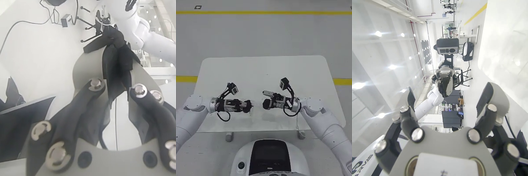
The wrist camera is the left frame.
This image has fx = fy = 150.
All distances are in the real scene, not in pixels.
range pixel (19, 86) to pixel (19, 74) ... 0.1 m
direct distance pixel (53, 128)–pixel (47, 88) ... 2.0 m
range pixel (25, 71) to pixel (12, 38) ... 0.3 m
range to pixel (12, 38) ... 1.4 m
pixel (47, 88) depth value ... 2.0 m
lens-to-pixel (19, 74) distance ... 1.5 m
